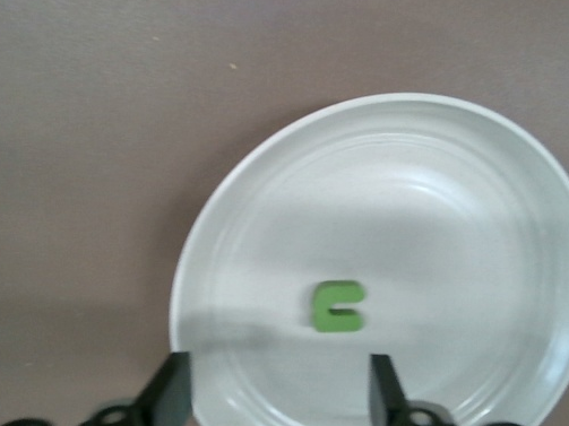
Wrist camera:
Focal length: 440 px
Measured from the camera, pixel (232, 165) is 0.200 m away.
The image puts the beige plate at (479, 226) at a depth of 0.206 m.
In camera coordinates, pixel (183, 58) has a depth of 0.190 m.
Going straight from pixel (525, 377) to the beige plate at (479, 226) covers 0.085 m.
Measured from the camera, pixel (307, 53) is 0.193 m away.
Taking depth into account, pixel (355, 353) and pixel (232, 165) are 0.110 m apart.
